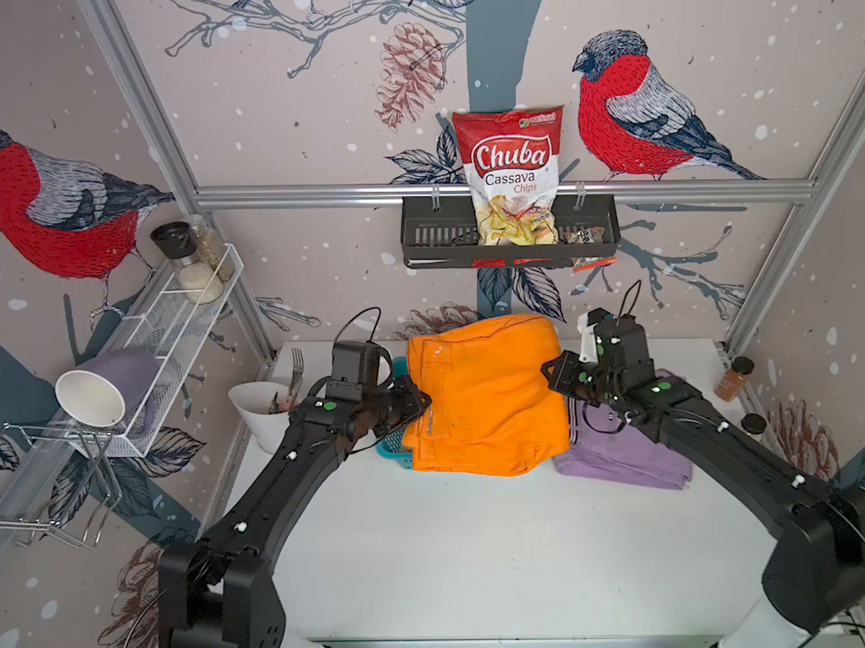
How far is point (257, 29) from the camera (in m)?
0.763
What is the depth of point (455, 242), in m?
1.076
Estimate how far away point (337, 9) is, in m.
0.760
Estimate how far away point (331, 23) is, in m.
0.771
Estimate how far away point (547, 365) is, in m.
0.854
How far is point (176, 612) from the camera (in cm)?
43.5
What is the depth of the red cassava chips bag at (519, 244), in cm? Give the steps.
Actual size ≈ 14.3 cm
Edge pixels: (480, 245), (558, 243)
Apparent size = √((558 − 480)² + (245 − 243)²) = 78 px
Focal length ≈ 490 px
Distance = focal length × actual size / apparent size = 490 × 14.3 / 78 = 89.8 cm
